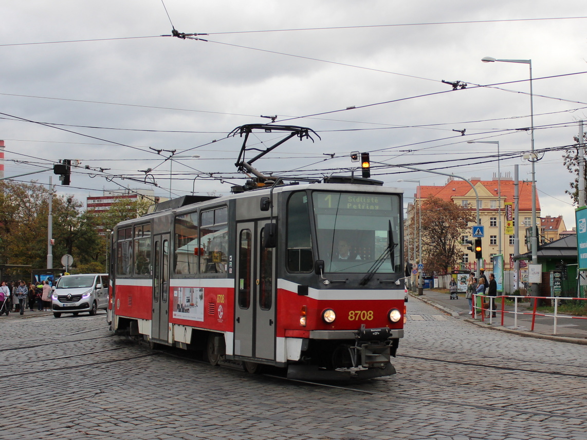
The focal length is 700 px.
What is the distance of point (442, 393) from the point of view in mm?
9047

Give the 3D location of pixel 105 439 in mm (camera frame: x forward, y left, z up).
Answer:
(6703, 1810, -2119)

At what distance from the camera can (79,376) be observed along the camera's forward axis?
11148 mm

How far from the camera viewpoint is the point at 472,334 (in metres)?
19.4

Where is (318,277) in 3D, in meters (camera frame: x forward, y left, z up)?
(9.49, -0.34, -0.79)

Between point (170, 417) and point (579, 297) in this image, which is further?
point (579, 297)

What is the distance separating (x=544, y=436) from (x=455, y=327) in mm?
16209

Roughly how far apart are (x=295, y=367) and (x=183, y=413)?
215 cm

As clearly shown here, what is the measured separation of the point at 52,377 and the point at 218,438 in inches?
212

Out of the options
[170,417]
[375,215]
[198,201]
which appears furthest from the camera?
[198,201]

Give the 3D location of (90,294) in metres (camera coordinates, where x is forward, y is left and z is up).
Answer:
(31.19, 9.11, -3.36)

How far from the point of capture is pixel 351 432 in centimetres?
680

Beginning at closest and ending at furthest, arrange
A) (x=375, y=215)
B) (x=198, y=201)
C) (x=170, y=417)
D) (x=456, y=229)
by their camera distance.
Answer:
(x=170, y=417) < (x=375, y=215) < (x=198, y=201) < (x=456, y=229)

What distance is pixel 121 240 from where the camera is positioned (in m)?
17.2

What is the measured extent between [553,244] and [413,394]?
98.8 ft

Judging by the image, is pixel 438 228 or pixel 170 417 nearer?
pixel 170 417

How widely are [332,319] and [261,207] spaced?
76.4 inches

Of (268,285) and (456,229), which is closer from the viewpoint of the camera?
(268,285)

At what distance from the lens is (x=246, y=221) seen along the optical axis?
10.7 m

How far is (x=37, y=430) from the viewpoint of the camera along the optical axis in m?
7.18

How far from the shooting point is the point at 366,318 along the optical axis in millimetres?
9703

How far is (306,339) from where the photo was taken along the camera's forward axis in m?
9.46

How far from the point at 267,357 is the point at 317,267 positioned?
1.58 metres
